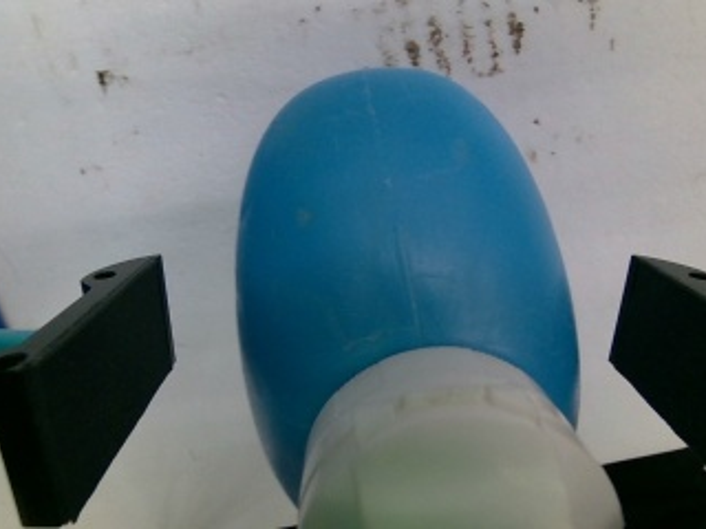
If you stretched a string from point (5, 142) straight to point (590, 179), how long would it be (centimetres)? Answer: 26.7 centimetres
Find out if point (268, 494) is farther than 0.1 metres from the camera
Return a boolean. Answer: true
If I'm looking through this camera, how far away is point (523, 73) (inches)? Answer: 8.3 inches
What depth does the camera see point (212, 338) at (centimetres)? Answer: 24.2 centimetres
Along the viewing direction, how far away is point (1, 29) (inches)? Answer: 7.8 inches
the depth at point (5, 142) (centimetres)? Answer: 21.1 centimetres
